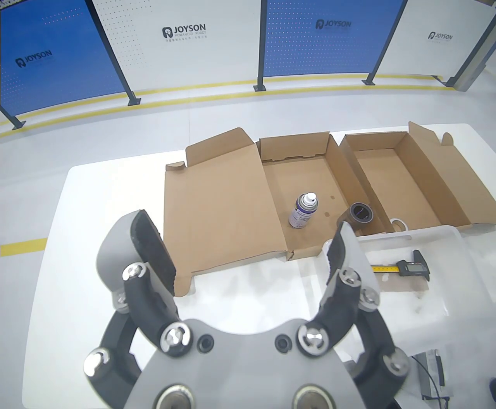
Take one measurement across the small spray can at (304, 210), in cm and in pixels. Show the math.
Real span ≈ 3.9 cm
Edge pixels: (295, 205), (312, 214)
Span in the image = sqrt((312 - 295)^2 + (214 - 205)^2) = 19 px
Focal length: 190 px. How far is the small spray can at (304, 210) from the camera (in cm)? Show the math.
Depth = focal length * real span / span in the image = 190 * 3.9 / 19 = 39.0 cm
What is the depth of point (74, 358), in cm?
32.6
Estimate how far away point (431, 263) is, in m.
0.412
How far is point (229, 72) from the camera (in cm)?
203.2
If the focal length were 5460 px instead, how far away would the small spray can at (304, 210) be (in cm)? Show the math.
Depth = focal length * real span / span in the image = 5460 * 3.9 / 19 = 1120.7 cm
